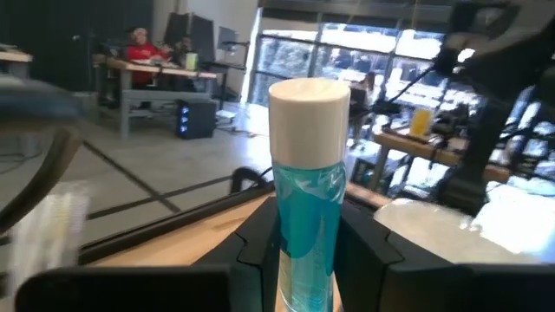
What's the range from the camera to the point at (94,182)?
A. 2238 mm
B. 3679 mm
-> A
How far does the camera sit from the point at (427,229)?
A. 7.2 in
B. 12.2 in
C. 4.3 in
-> A
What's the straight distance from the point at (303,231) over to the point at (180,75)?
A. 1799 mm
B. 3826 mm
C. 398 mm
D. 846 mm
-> B
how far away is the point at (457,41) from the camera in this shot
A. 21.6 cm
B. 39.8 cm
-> A
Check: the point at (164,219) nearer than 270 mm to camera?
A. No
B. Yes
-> A
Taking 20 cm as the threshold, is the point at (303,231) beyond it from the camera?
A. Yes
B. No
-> B
